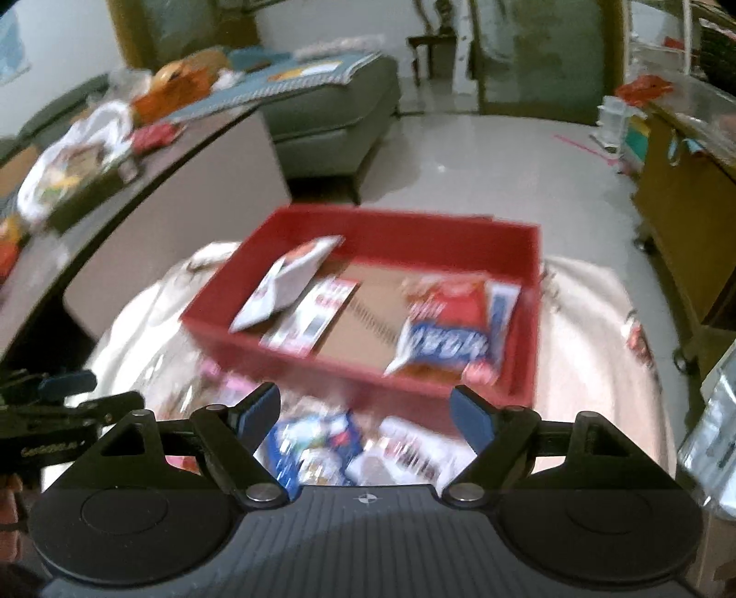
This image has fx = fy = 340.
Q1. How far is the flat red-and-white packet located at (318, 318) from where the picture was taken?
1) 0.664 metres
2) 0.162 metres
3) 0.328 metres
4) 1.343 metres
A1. 3) 0.328 metres

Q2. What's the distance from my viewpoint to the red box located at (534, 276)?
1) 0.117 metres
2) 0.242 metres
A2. 2) 0.242 metres

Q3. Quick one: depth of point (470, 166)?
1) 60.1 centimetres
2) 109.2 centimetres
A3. 2) 109.2 centimetres

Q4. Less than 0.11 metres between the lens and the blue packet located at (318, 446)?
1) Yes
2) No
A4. 2) No

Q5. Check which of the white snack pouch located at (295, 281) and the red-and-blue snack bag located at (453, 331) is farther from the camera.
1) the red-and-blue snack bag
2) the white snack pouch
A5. 2) the white snack pouch

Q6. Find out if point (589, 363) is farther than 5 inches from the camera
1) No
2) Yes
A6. 2) Yes

